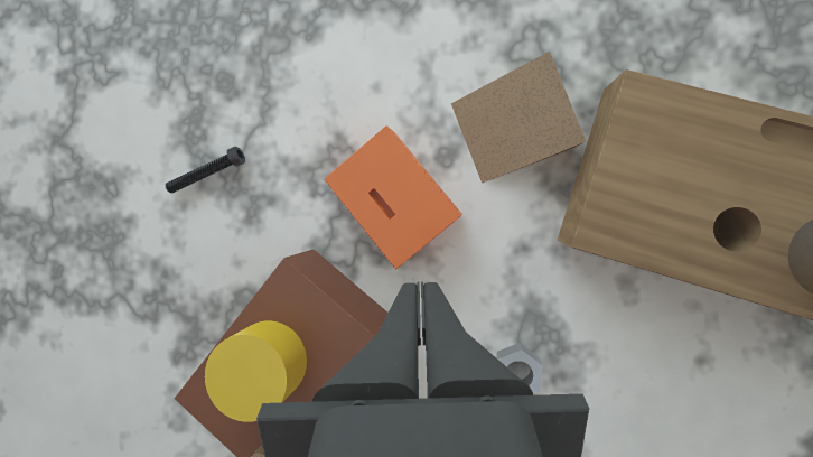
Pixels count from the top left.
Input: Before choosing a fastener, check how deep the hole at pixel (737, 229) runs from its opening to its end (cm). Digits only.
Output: 4
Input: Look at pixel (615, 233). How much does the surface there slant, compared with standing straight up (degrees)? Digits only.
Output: 90
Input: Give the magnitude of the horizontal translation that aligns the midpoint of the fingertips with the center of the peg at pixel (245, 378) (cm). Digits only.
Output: 10
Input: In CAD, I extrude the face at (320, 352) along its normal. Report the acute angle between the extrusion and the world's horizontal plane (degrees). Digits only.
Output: 90
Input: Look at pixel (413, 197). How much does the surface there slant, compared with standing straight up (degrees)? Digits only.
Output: 90
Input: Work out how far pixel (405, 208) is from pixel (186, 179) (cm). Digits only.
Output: 15
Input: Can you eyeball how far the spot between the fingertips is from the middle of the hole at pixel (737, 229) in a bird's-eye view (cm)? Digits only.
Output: 15
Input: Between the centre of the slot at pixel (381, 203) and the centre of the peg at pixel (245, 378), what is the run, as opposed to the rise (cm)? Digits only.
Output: 10
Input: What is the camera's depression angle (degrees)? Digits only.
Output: 80
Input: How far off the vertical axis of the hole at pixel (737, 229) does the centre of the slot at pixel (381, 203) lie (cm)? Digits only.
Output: 18
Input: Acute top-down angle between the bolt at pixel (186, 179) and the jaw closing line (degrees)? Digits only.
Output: 22
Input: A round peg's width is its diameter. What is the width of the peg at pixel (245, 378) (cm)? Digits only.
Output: 4
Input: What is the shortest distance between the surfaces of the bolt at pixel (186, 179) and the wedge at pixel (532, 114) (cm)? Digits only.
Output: 14
